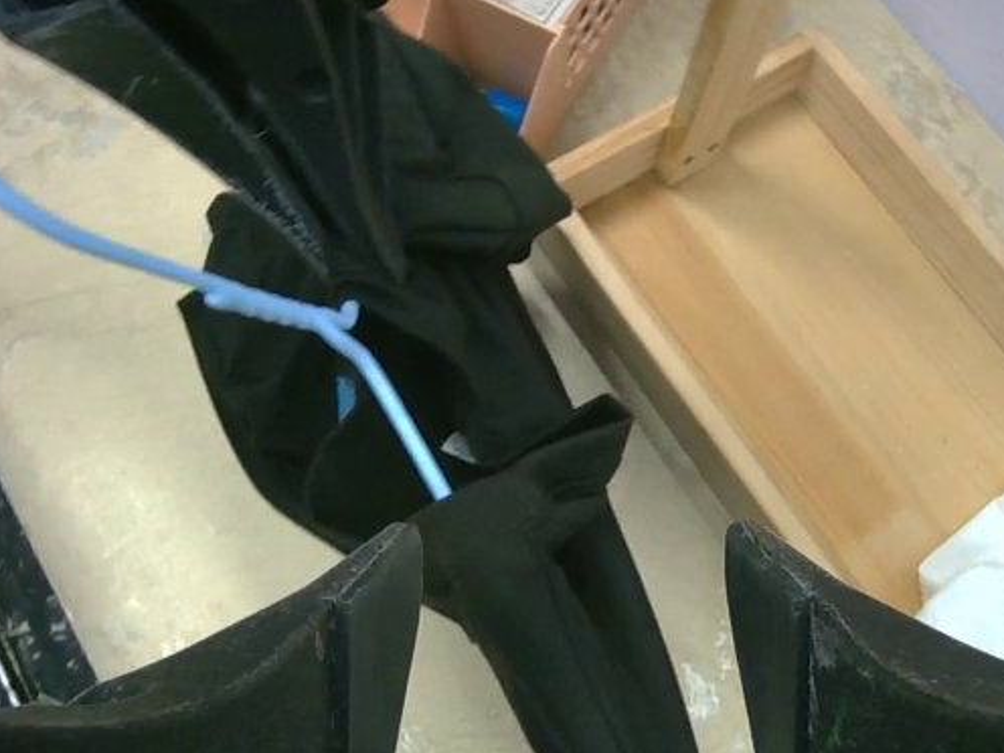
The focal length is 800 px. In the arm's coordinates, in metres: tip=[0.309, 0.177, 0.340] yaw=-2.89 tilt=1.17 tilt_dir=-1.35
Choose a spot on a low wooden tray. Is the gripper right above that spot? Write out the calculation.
Low wooden tray: at (863, 371)
Going straight down, the gripper lands at: (558, 576)
Offset right in the picture ~ 0.210 m
Offset up in the picture ~ 0.165 m
Picture right, in the arm's axes = (cos(yaw), sin(yaw)) = (cos(-2.89), sin(-2.89)) = (-0.969, -0.249)
Picture up, in the arm's axes = (-sin(yaw), cos(yaw)) = (0.249, -0.969)
Move = offset right * picture right + offset up * picture up = 0.210 * (-0.969, -0.249) + 0.165 * (0.249, -0.969) = (-0.162, -0.212) m
Target = tip + move = (0.309, 0.177) + (-0.162, -0.212) = (0.147, -0.035) m
Length of the move = sqrt((-0.162)**2 + (-0.212)**2) = 0.267 m
Lined up (within 0.02 m)? 0.267 >= 0.02, so no
